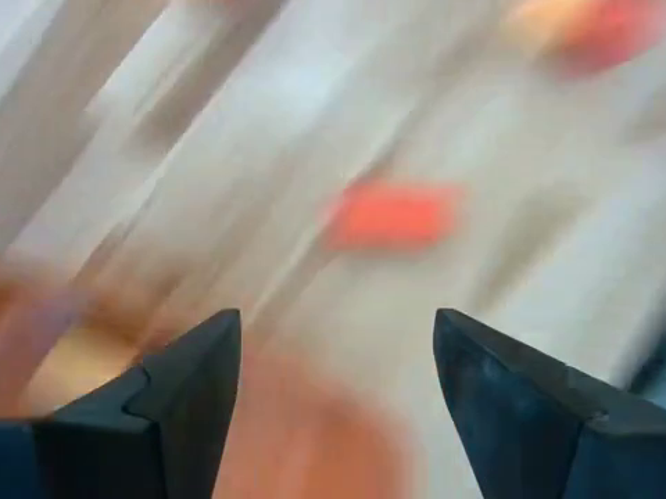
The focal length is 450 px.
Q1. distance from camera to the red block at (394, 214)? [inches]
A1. 9.9 inches

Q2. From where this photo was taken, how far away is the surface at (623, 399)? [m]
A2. 0.068 metres

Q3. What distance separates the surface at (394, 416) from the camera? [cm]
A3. 27.6 centimetres

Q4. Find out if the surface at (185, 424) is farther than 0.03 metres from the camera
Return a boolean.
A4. True

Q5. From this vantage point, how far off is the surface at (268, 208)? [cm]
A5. 24.5 centimetres

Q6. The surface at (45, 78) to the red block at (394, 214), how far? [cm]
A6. 18.9 centimetres

